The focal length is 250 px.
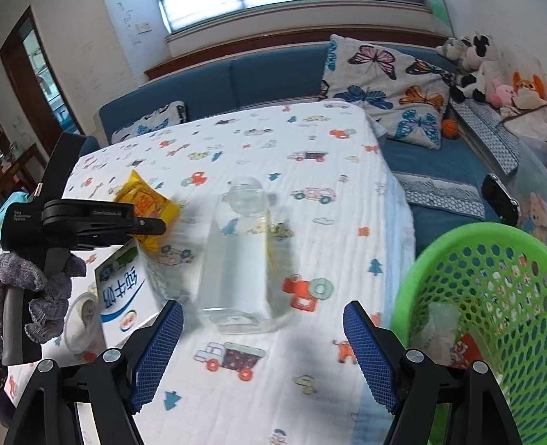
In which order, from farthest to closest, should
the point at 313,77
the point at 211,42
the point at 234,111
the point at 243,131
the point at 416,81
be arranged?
the point at 211,42 > the point at 234,111 > the point at 313,77 > the point at 416,81 > the point at 243,131

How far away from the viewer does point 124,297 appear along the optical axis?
0.188 meters

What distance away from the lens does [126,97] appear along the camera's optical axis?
4.279 ft

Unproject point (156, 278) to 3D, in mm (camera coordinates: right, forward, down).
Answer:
(-110, 215, 51)

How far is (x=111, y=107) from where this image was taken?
1345 millimetres

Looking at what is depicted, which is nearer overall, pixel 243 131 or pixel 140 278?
pixel 140 278

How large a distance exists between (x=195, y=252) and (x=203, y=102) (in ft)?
4.096

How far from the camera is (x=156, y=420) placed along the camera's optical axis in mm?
143

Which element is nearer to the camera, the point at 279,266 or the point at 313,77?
the point at 279,266

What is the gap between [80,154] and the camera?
1.345m

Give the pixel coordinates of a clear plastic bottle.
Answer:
(238, 268)

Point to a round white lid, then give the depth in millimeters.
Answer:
[81, 317], 204 millimeters

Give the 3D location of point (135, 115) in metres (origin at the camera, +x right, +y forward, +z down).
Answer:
(-0.871, 1.343, -0.703)

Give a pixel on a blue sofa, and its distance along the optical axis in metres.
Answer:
(270, 74), 1.107 metres

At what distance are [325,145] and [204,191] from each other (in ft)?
0.635

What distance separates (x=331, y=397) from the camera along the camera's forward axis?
0.475 feet

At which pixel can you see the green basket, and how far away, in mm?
[465,235], 210 mm

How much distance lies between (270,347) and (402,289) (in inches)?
4.73

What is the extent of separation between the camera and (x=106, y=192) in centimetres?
42.9

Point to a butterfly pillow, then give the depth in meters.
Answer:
[384,83], 0.888 meters

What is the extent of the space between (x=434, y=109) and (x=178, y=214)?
1.104 metres

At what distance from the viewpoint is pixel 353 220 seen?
255mm
